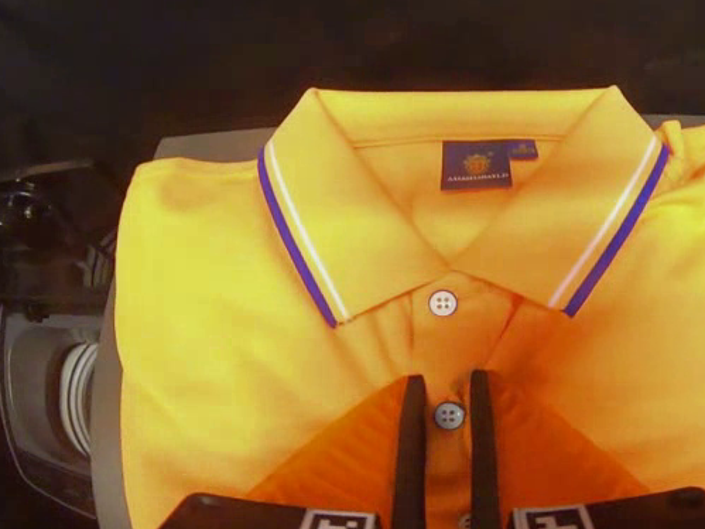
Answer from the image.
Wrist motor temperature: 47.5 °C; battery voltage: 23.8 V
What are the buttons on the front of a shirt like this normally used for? They fasten the neck opening closed.
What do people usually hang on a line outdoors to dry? Wet laundry
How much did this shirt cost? I can't tell from the photo.
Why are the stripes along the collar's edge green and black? They aren't green and black; the collar's stripes are white and blue-purple.
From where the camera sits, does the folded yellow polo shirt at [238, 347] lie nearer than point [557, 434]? no
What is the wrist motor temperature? 47.5 °C
